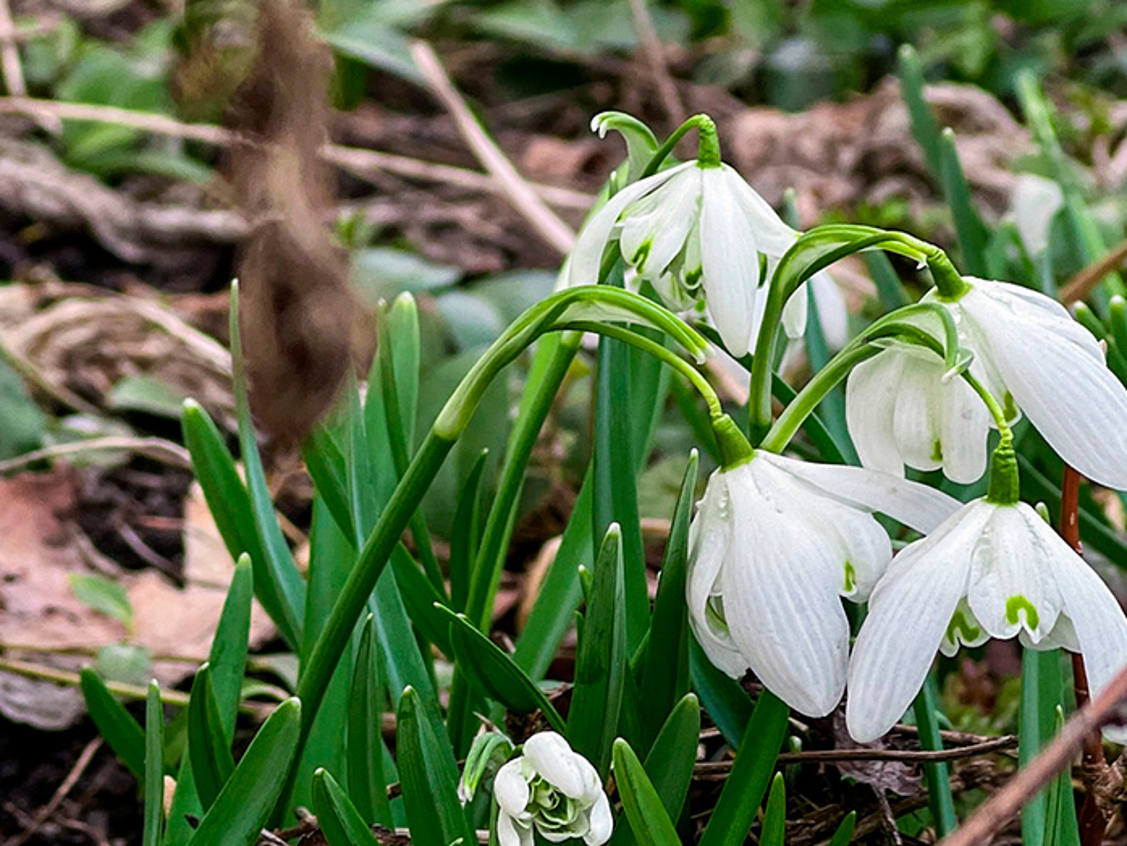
Prompt: Given the surface at (880, 704) and the surface at (102, 819), return the one closer to the camera.
Response: The surface at (880, 704).

Prompt: The white flower bell at (982, 607) — depth? No need to be exact.
Response: Approx. 230 millimetres.

Prompt: What distance separates the surface at (597, 725) from the camera? No need to be exact.
Response: Approx. 263 millimetres.

Prompt: In this picture, how far from the camera is the surface at (752, 573)? No need to be exact.
Response: Approx. 236 millimetres.

Prompt: Tell me how far it is between the surface at (597, 725) and the white flower bell at (982, 607). No need to be exact.
Response: Approx. 48 millimetres.

Prompt: How far apart are the surface at (102, 819) and the surface at (752, 573) in real space, point to point? No need to be exact.
Response: Approx. 156 millimetres.

